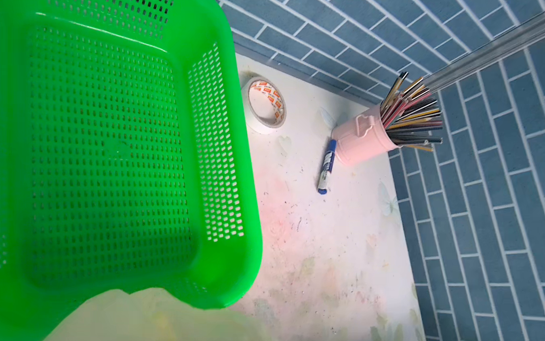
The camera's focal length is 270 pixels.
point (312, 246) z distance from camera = 0.503 m.
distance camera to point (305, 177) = 0.546 m.
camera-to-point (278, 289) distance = 0.426 m.
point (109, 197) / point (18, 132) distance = 0.106 m.
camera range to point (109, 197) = 0.305 m.
